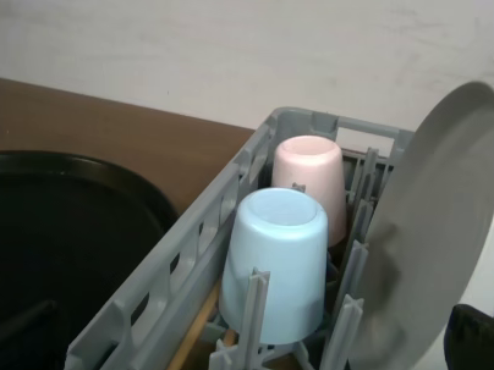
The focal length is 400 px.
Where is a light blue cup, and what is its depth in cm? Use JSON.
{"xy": [280, 225], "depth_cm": 23.2}
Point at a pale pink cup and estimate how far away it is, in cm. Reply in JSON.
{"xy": [308, 155], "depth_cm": 32.7}
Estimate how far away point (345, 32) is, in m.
0.549
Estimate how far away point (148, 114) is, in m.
0.662
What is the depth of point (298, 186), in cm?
31.9
